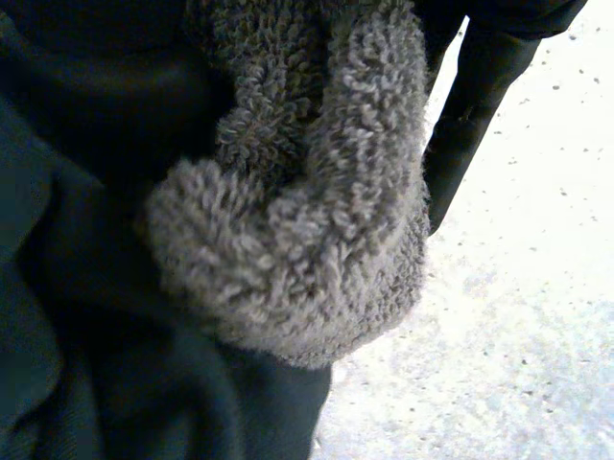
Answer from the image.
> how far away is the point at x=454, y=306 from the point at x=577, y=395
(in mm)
190
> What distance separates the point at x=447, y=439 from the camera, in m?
0.489
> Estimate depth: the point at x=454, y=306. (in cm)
49.9
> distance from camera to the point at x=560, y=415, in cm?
48.1
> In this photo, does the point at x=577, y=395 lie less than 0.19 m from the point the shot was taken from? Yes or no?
no
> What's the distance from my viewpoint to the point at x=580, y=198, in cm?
49.5
